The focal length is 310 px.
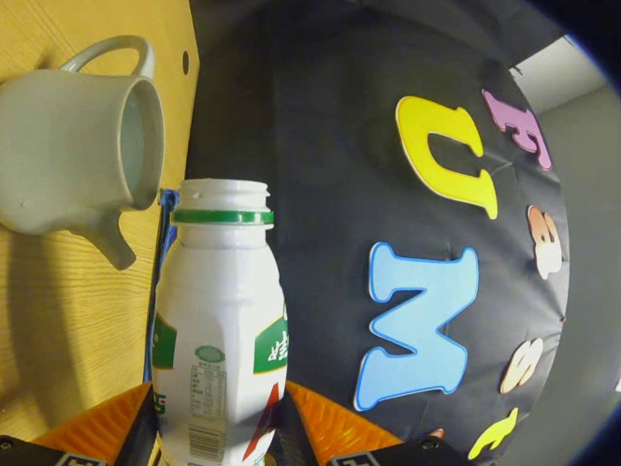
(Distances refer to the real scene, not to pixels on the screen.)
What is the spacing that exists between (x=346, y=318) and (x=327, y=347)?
65 mm

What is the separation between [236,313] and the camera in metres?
0.087

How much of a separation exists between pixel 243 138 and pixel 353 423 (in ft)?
1.809

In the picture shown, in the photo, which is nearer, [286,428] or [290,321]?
[286,428]

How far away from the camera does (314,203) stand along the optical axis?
53.3cm

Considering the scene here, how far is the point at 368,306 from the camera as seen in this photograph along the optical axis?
1.685 feet

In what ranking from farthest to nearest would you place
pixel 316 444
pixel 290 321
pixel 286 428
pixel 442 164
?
pixel 442 164 > pixel 290 321 > pixel 286 428 > pixel 316 444

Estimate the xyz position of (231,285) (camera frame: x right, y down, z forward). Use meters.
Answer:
(-0.024, 0.019, 0.089)

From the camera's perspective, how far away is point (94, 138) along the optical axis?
2.45 inches

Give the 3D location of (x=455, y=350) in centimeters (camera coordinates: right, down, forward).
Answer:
(34.4, 26.8, 55.9)

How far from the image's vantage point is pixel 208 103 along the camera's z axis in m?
0.547

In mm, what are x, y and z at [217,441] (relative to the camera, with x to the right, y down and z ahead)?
(-29, 92, 86)

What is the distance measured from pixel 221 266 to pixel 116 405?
85mm

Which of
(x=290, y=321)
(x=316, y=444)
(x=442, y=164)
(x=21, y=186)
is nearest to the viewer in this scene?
(x=21, y=186)

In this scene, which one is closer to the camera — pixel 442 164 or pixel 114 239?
pixel 114 239

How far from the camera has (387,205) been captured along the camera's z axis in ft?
1.831

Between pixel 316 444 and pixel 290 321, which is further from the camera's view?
pixel 290 321

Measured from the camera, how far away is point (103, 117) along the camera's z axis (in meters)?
0.062

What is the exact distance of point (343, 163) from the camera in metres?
0.560

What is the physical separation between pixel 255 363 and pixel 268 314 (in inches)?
0.77

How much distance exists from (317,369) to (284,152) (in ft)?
1.474

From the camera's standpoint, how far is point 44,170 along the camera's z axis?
0.191 feet
